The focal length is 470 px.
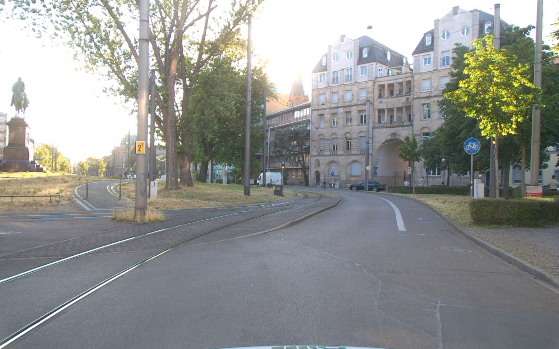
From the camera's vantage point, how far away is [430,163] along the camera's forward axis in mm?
51367

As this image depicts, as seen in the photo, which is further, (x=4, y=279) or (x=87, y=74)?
(x=87, y=74)

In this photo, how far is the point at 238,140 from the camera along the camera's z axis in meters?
57.6

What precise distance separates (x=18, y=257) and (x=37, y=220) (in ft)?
27.1

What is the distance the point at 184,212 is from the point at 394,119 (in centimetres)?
5963

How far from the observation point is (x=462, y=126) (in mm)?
32390

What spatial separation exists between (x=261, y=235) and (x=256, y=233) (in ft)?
1.98

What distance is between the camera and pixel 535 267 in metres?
8.66

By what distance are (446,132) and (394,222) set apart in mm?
24167

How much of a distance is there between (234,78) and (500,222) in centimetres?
2563

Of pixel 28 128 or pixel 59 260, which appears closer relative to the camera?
pixel 59 260

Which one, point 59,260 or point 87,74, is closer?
point 59,260

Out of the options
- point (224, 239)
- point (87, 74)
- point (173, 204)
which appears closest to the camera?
point (224, 239)

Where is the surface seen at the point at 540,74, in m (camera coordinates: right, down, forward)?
(13.36, -4.81, 24.53)

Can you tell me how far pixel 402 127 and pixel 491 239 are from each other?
208ft

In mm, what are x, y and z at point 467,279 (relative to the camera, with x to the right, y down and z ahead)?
(3061, 1719, 7853)

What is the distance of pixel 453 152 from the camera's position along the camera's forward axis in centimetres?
4053

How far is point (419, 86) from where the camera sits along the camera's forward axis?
7182 cm

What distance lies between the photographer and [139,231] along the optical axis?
13326 mm

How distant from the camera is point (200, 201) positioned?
85.0 feet

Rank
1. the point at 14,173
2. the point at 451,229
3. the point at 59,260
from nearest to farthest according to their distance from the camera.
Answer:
1. the point at 59,260
2. the point at 451,229
3. the point at 14,173

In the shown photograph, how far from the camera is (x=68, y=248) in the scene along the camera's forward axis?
1007 cm

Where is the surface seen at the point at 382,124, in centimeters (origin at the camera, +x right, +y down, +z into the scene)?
(1619, -738, 7748)
